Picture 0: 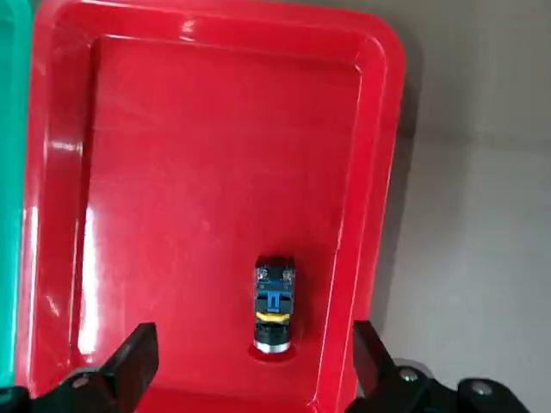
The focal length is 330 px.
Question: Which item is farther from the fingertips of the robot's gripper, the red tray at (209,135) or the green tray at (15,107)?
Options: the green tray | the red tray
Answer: the green tray

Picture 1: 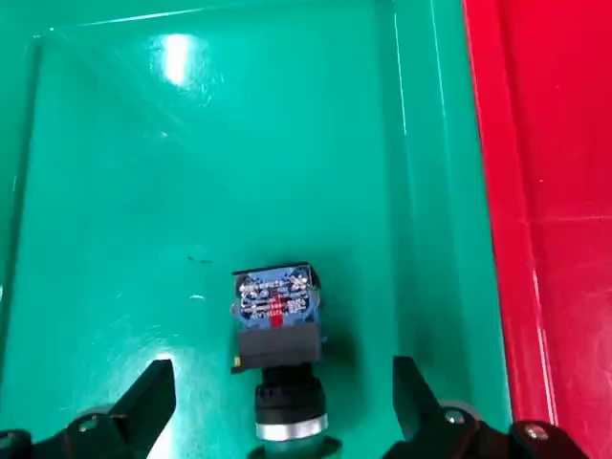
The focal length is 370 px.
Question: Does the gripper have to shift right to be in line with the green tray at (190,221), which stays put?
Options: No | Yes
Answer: No

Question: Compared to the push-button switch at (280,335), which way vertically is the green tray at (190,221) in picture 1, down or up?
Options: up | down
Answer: up

